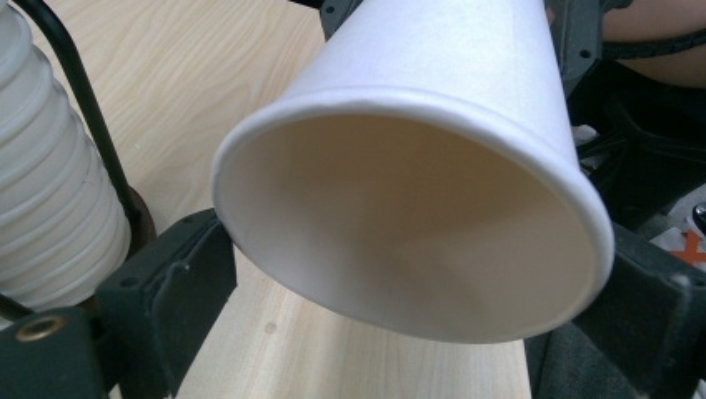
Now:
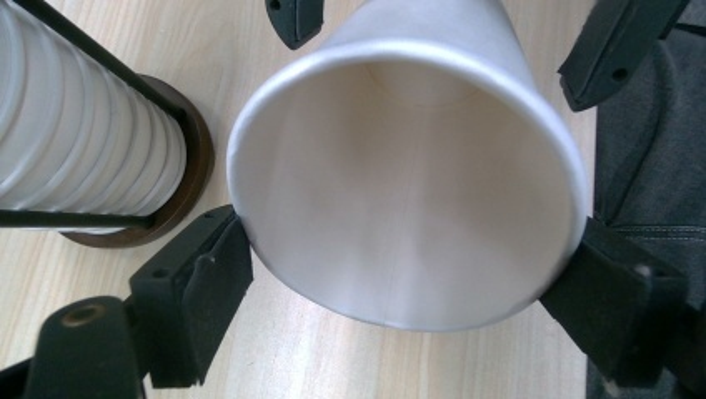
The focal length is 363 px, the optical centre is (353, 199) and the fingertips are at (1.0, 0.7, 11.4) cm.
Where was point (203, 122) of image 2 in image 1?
[154, 229]
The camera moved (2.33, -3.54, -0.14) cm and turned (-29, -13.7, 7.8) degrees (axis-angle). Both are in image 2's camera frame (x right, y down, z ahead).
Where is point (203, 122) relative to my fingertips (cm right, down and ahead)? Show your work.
Match in image 1: (154, 229)
Lens distortion: small
With the camera's turn undone = (154, 229) rotated by (29, 13.7, -7.8) degrees = (240, 63)
Disparity in y = 63 − 122 = -59 px
Pixels from centre = 63 − 199 = -136 px
Depth = (focal length × move down − pixels from centre × move ahead) ÷ disparity = (363 × (-3.54) − (-136) × (-0.14)) ÷ (-59) = (-1285.02 − 19.04) ÷ (-59) = -1304.06 ÷ (-59) = 22.1 cm
Right of the camera = (x − centre x) × depth ÷ focal length = (203 − 353) × 22.1 ÷ 363 = -9.1 cm
Down from the camera = (y − centre y) × depth ÷ focal length = (122 − 199) × 22.1 ÷ 363 = -4.7 cm
From the fingertips = (right, down, depth) − fingertips = (-9.1, -4.7, 22.1) − (1.0, 0.7, 11.4) = (-10.1, -5.4, 10.7) cm
Between the fingers? no
